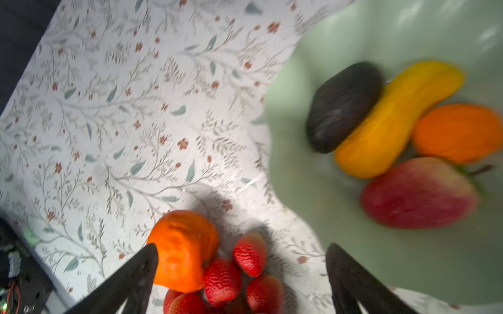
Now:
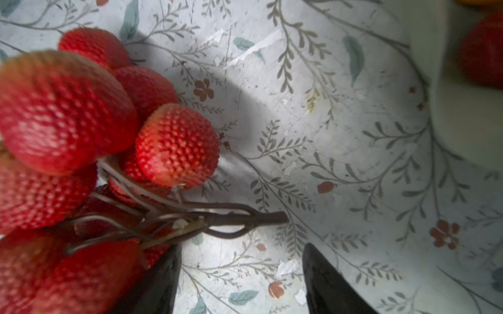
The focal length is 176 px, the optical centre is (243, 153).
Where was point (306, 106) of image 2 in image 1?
[282, 210]
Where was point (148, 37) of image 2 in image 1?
[199, 180]
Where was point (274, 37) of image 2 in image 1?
[260, 176]
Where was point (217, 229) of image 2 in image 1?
hidden
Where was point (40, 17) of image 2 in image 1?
[148, 174]
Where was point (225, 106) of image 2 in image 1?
[239, 213]
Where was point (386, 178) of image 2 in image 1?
hidden
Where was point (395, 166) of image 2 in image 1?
hidden
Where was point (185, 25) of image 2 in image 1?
[217, 173]
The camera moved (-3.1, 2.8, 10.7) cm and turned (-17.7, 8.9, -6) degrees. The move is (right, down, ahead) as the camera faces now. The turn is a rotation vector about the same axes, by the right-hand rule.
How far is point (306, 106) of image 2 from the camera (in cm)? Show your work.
Same point in image 1: (282, 210)
Lens distortion: small
Without the rotation = (282, 210) rotated by (17.7, -8.9, 6) degrees = (250, 155)
Parallax in x = 250 − 306 = -56 px
Pixels from centre = 250 − 243 = 7 px
Depth = (focal length × move right − pixels from centre × move ahead) ÷ parallax = (176 × (-3.1) − 7 × 10.7) ÷ (-56) = (-545.6 − 74.9) ÷ (-56) = -620.5 ÷ (-56) = 11.1 cm
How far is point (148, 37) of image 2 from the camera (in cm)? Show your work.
Same point in image 1: (199, 180)
Lens distortion: small, but non-square pixels can throw off triangulation
Depth by eye ≈ 11.9 cm
